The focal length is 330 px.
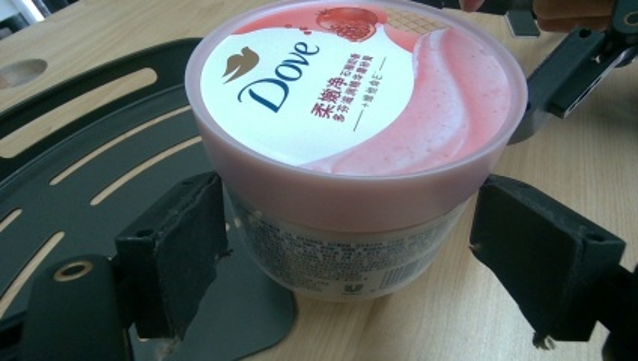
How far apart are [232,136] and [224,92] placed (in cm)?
1.5

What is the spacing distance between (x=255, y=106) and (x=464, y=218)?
146 millimetres

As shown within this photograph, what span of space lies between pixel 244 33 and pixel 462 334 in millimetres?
148

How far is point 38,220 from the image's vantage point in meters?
0.196

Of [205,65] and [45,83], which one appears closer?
[205,65]

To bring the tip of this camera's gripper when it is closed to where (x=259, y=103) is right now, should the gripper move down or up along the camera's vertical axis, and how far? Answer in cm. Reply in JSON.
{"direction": "up", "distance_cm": 2.6}

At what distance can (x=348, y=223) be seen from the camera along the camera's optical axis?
2.77 inches

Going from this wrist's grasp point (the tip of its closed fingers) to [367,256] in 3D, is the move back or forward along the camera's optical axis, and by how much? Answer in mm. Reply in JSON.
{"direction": "back", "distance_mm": 32}

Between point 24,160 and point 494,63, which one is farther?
point 24,160

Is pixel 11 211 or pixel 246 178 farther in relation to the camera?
pixel 11 211

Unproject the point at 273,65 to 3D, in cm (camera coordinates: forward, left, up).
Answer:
(8.4, 1.2, 3.0)

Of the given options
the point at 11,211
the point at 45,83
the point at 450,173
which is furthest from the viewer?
the point at 45,83

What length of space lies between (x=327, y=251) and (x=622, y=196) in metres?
0.197

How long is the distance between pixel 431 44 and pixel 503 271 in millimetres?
62

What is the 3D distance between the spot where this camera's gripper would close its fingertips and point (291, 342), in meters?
0.076

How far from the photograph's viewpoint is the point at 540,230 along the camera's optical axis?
67 millimetres

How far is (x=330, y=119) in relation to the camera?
7.2 centimetres

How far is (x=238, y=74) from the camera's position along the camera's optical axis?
8.2 centimetres

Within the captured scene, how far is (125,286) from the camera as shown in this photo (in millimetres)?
65

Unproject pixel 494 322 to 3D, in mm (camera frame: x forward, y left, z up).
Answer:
(146, -79, -64)

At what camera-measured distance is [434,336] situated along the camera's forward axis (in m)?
0.144

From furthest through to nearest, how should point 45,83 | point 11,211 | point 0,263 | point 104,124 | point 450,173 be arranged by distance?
point 45,83 > point 104,124 > point 11,211 > point 0,263 > point 450,173

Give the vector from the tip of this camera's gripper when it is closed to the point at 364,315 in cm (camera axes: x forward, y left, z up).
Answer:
(3.8, -1.2, -5.5)

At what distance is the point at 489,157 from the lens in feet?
0.224

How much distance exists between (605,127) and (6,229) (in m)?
0.384

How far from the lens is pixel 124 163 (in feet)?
0.726

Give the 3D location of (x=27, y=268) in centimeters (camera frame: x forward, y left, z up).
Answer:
(17.6, 15.9, -4.8)
